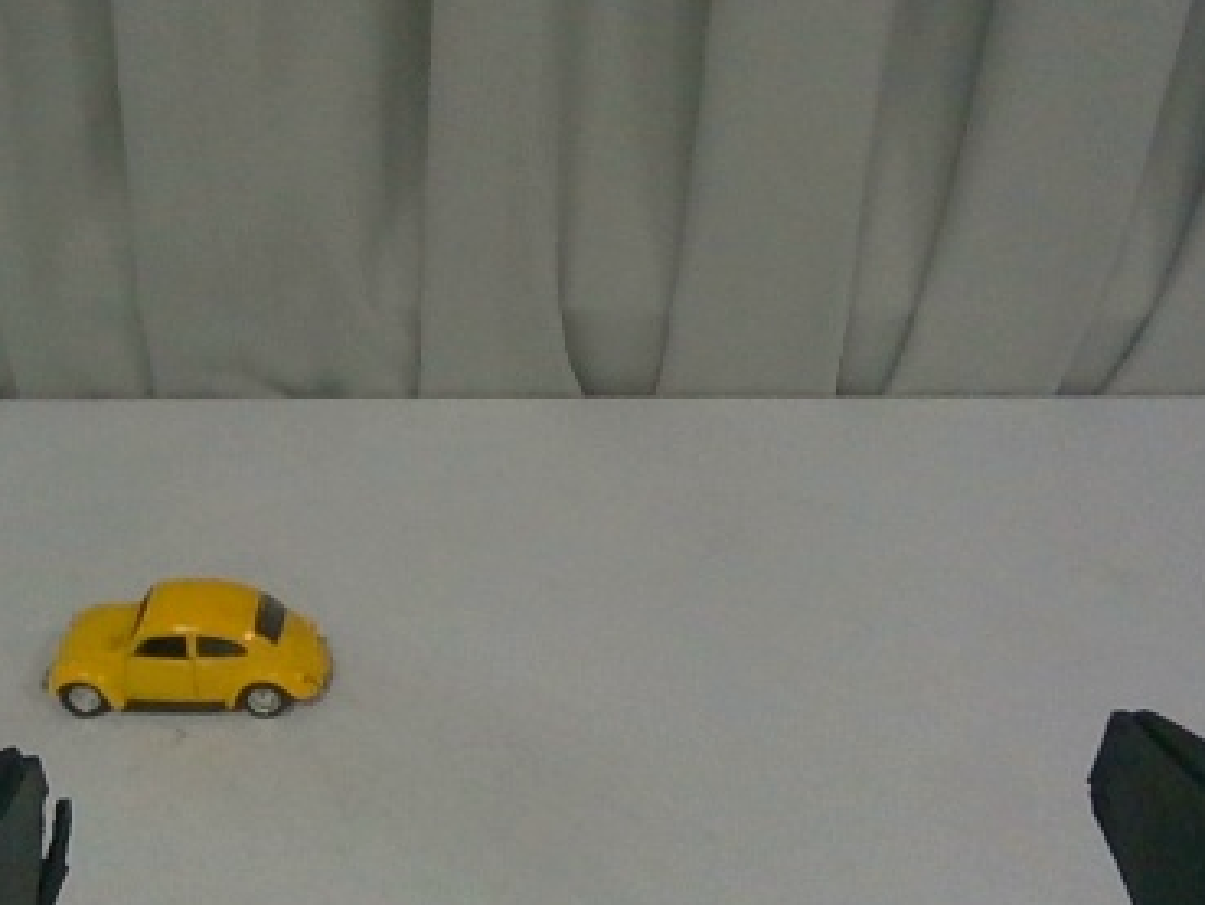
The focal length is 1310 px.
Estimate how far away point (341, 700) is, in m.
0.483
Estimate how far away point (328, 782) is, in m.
0.448
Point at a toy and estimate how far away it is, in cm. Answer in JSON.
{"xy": [204, 645], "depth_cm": 45.6}
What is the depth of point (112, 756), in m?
0.461
